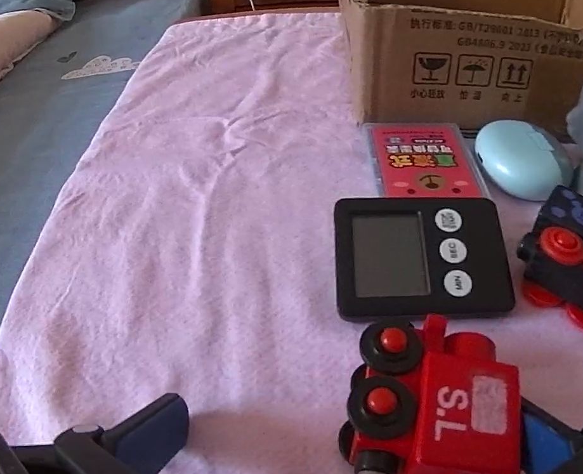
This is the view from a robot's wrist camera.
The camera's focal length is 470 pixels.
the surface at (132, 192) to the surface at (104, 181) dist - 0.9 inches.
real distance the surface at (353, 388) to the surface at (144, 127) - 9.2 inches.
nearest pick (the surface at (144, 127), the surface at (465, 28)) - The surface at (465, 28).
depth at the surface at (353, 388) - 4.9 inches.
